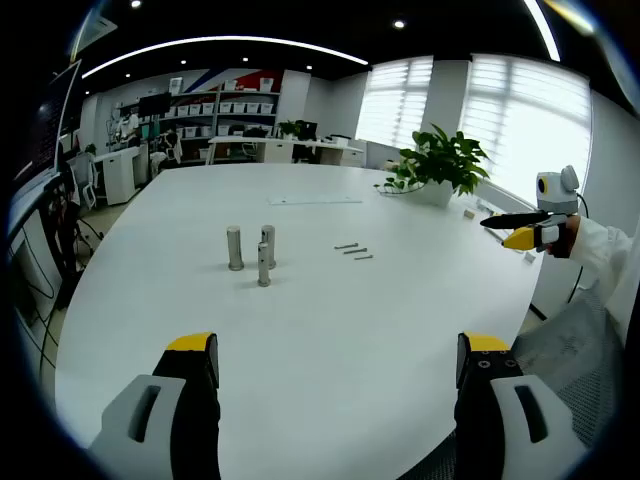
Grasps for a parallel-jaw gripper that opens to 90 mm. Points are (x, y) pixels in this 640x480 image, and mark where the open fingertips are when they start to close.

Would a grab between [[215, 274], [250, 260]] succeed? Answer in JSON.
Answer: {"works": false, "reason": "misses"}

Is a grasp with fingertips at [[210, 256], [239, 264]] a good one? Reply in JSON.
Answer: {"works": false, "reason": "misses"}

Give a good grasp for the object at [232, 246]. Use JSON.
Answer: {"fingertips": [[220, 248], [247, 248]]}

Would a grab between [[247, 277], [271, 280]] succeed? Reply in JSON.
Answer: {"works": false, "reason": "misses"}

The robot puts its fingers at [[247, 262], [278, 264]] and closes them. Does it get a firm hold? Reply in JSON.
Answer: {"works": true}

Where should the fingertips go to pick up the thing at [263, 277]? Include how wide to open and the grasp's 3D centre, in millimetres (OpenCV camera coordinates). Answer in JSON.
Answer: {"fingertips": [[248, 263], [276, 263]], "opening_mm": 40, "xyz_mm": [-97, 27, 278]}

